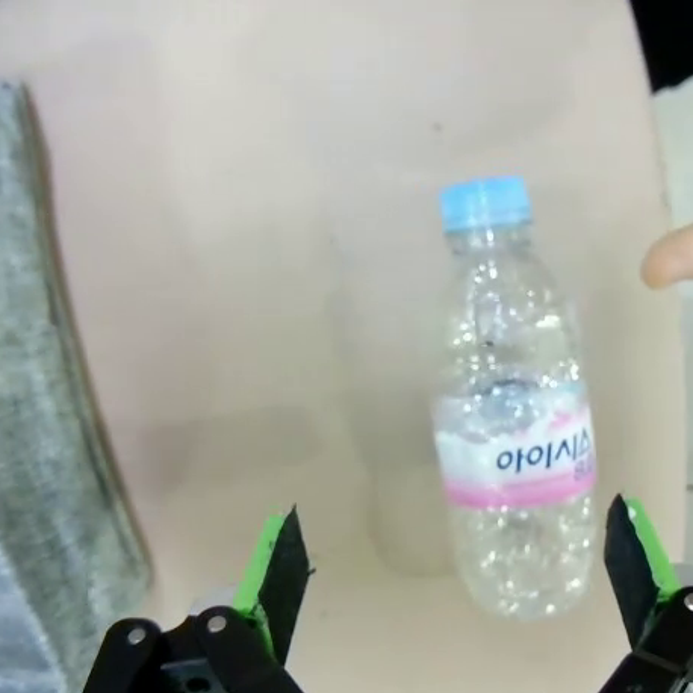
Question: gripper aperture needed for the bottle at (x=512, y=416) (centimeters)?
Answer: Around 5 cm.

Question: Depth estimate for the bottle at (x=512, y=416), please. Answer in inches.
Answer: Around 7 in.

